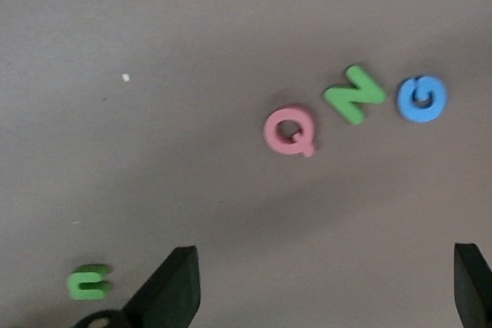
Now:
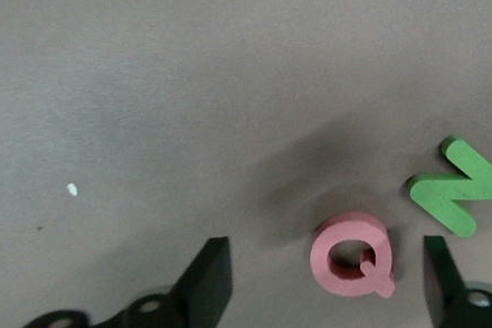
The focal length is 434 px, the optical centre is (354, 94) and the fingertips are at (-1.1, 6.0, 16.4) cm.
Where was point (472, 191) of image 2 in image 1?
[361, 97]
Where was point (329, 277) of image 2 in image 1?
[273, 141]
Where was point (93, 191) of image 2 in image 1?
[138, 81]
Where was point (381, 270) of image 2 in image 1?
[306, 139]
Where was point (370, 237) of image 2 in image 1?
[301, 119]
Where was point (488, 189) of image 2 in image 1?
[370, 96]
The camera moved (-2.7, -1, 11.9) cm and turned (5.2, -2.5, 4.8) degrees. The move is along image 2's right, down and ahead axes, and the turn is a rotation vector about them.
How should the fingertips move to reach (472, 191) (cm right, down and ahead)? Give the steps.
Same point in image 1: (361, 97)
Lens distortion: small
With the camera's turn undone = (361, 97) rotated by (-5.2, 2.5, -4.8) degrees = (382, 135)
Parallax in x = 382 - 472 = -90 px
Pixels from centre = 382 - 354 = 28 px
Depth = (focal length · move right - pixels from centre · move ahead) / parallax = (434 · (-2.7) - 28 · 11.9) / (-90) = (-1171.8 - 333.2) / (-90) = -1505 / (-90) = 16.7 cm
Right of the camera = (x - centre x) · depth / focal length = (472 - 354) · 16.7 / 434 = 4.5 cm
Down from the camera = (y - centre y) · depth / focal length = (191 - 94) · 16.7 / 434 = 3.7 cm
From the fingertips = (right, down, depth) - fingertips = (4.5, 3.7, 16.7) - (-1.1, 6.0, 16.4) = (5.6, -2.3, 0.3) cm
Between the fingers? no
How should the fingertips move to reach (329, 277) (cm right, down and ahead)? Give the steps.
Same point in image 1: (273, 141)
Lens distortion: small
With the camera's turn undone = (273, 141) rotated by (-5.2, 2.5, -4.8) degrees = (297, 187)
Parallax in y = 187 - 277 = -90 px
Pixels from centre = 187 - 94 = 93 px
Depth = (focal length · move down - pixels from centre · move ahead) / parallax = (434 · (-1) - 93 · 11.9) / (-90) = (-434 - 1106.7) / (-90) = -1540.7 / (-90) = 17.1 cm
Right of the camera = (x - centre x) · depth / focal length = (329 - 354) · 17.1 / 434 = -1.0 cm
Down from the camera = (y - centre y) · depth / focal length = (277 - 94) · 17.1 / 434 = 7.2 cm
From the fingertips = (right, down, depth) - fingertips = (-1.0, 7.2, 17.1) - (-1.1, 6.0, 16.4) = (0.1, 1.2, 0.7) cm
Between the fingers? maybe
